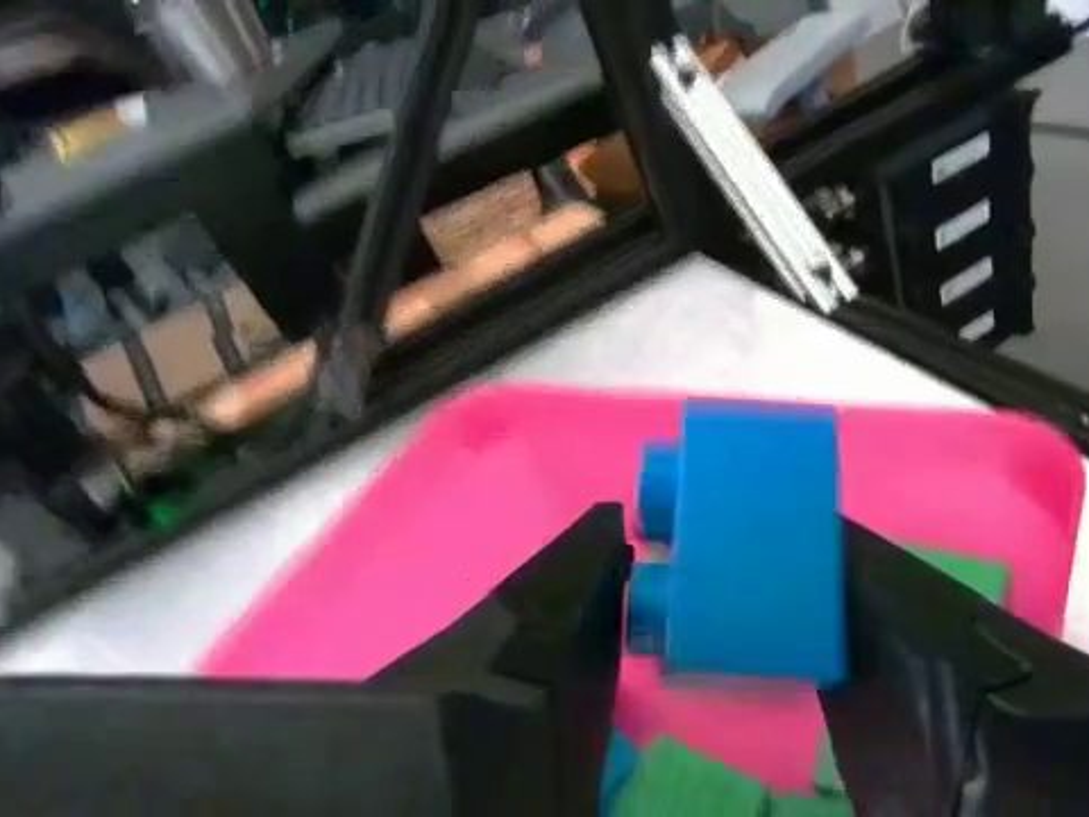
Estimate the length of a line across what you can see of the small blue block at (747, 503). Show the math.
Actual size ~ 3.2 cm
Edge pixels: (737, 674), (754, 402)
Size in the image = sqrt((754 - 737)**2 + (674 - 402)**2) = 273 px
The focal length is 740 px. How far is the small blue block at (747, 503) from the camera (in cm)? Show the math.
Depth = focal length * actual size / size in the image = 740 * 3.2 / 273 = 8.7 cm
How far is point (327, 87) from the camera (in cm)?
69.7
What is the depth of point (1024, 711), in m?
0.05
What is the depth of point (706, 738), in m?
0.17
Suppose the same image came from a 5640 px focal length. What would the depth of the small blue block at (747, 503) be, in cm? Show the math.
Depth = focal length * actual size / size in the image = 5640 * 3.2 / 273 = 66.1 cm
